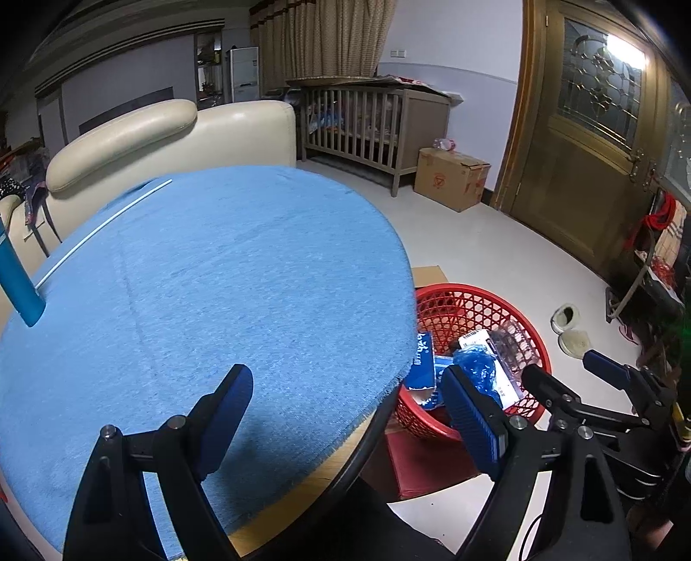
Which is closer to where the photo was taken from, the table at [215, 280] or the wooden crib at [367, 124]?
The table, I think.
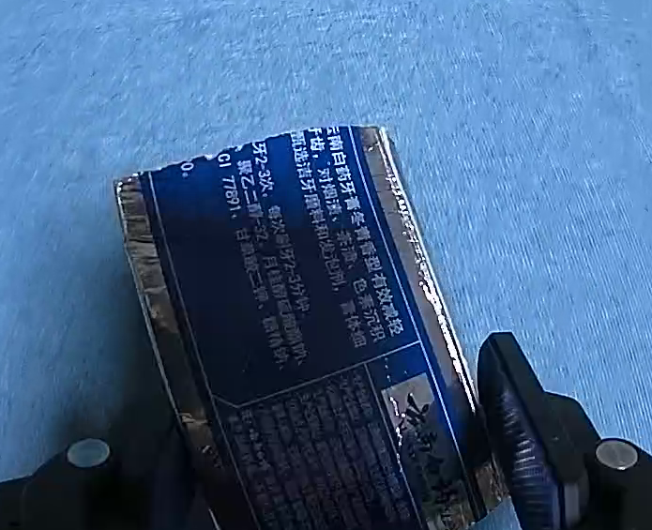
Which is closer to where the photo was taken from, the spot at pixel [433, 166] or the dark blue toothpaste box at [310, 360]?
The dark blue toothpaste box at [310, 360], I think.
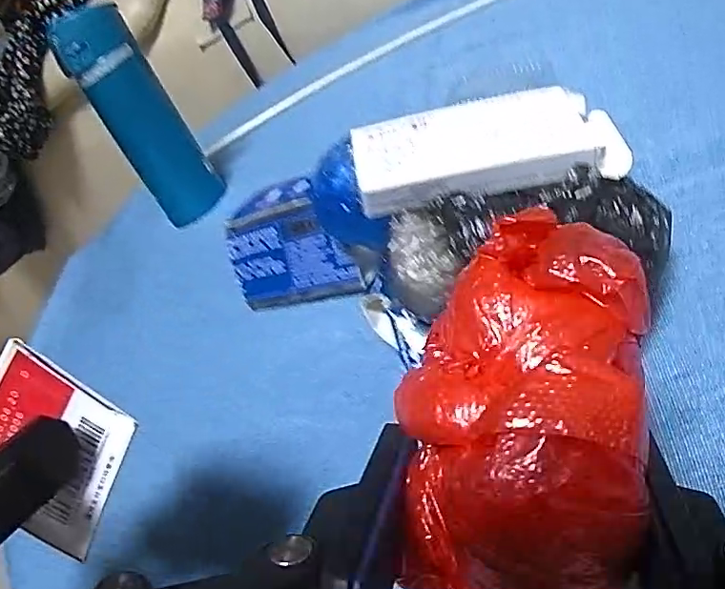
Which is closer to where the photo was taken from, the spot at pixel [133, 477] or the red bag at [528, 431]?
The red bag at [528, 431], I think.
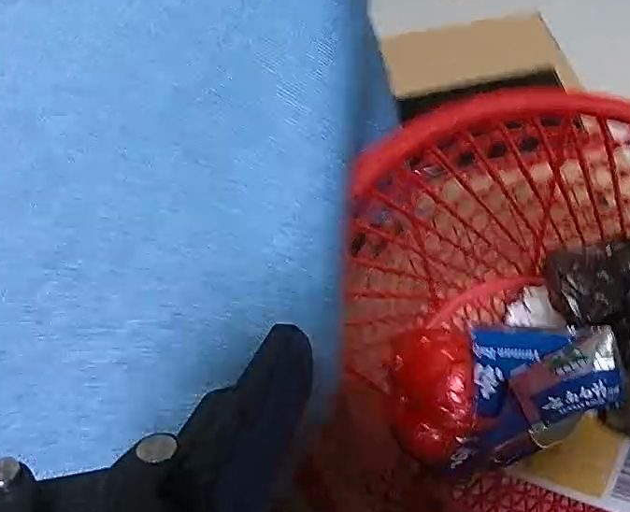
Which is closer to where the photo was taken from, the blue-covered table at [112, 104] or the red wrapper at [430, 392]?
The blue-covered table, I think.
